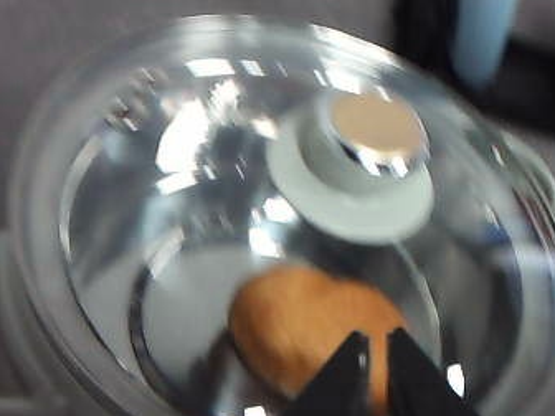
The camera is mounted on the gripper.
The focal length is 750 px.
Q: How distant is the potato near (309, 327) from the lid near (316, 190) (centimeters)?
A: 7.5 cm
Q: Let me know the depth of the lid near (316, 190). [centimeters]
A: 28.7 cm
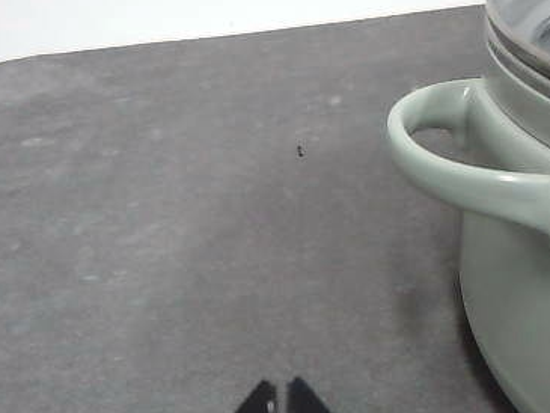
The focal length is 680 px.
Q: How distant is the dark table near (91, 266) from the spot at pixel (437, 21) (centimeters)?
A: 45.6 cm
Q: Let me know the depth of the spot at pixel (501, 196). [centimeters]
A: 16.9 cm
